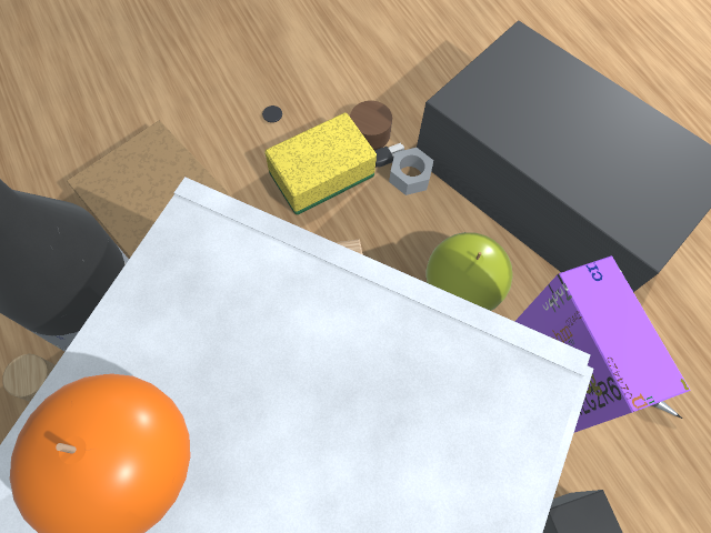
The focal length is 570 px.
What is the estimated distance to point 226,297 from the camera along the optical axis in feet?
0.954

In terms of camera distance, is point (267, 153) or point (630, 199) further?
point (267, 153)

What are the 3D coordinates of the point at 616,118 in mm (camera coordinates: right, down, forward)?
(227, -129, 505)

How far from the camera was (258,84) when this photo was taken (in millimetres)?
622

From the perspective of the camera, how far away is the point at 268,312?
0.288 m

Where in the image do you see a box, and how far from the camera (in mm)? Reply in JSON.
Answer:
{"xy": [570, 158], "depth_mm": 487}

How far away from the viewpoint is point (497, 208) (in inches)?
21.38

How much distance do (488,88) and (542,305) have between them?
9.18 inches

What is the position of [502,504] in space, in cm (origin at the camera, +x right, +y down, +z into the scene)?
(6.5, 10.6, 25.5)

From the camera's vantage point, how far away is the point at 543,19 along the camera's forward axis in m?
0.670

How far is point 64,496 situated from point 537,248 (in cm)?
44.9

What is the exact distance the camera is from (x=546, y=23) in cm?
66.7

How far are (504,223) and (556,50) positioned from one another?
165 mm

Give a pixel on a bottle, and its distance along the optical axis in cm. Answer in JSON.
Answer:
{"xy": [3, 229], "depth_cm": 27.9}

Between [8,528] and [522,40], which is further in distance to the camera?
[522,40]

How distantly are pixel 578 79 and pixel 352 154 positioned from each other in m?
0.214

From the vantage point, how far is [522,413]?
0.272 m

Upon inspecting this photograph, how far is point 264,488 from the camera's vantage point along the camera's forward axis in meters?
0.255

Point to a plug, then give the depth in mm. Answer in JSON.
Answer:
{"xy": [387, 154], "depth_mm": 576}

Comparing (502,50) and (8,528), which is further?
(502,50)
